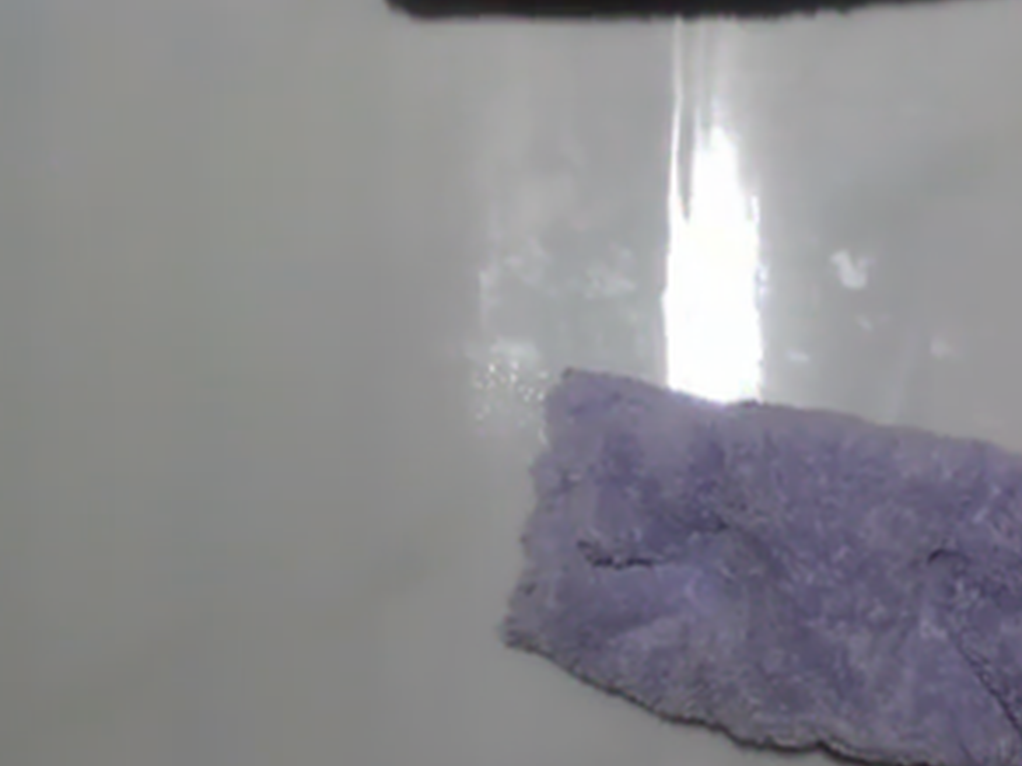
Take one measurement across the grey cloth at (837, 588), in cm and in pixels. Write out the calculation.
Actual span ≈ 7.9 cm
Edges: (810, 747), (867, 420)
Apparent span = √((867 - 810)² + (747 - 420)²) = 332 px
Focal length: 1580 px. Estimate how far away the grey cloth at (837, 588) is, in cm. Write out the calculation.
Depth = focal length × actual span / apparent span = 1580 × 7.9 / 332 = 37.6 cm
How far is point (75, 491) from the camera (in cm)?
40.6
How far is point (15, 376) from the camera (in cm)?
40.6
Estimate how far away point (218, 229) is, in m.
0.40
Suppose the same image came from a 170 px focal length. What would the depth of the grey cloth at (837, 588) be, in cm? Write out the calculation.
Depth = focal length × actual span / apparent span = 170 × 7.9 / 332 = 4.0 cm
